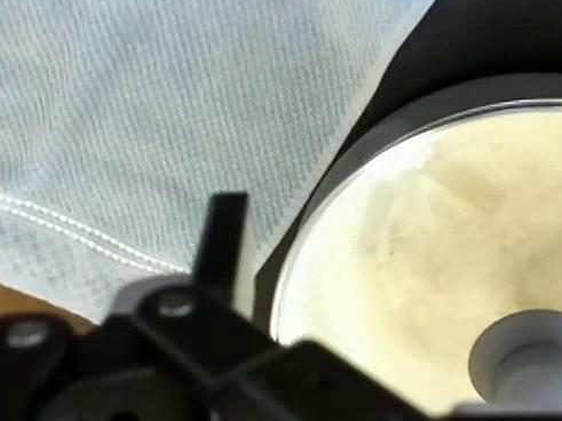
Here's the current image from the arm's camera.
Tell me the distance from the viewpoint to the point at 94,365. Answer in a sentence.
Answer:
The scene depth at the point at 94,365 is 115 millimetres.
Tell me the distance from the viewpoint to the point at 310,272. Answer in a sentence.
Answer:
The scene depth at the point at 310,272 is 489 millimetres.
Tell me the distance from the viewpoint to the point at 393,77. Answer in a sentence.
Answer:
The scene depth at the point at 393,77 is 454 millimetres.
